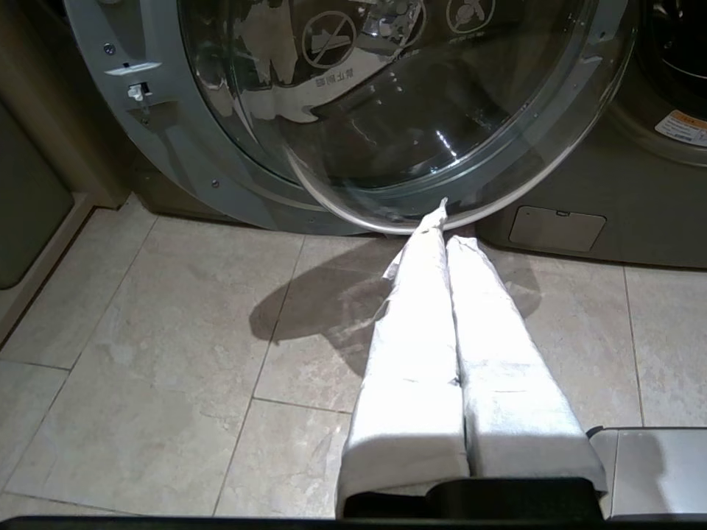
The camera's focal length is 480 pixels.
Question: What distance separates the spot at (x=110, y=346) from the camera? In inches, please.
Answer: roughly 38.0 inches

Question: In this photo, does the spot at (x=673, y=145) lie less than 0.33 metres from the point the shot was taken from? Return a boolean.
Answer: false

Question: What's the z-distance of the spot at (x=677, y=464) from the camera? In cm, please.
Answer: roughly 51.6 centimetres

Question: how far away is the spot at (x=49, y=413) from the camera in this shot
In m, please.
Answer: roughly 0.904 metres

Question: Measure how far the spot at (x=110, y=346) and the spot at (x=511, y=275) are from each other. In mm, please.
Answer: roughly 803 millimetres

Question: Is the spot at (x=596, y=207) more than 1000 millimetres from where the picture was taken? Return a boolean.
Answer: false

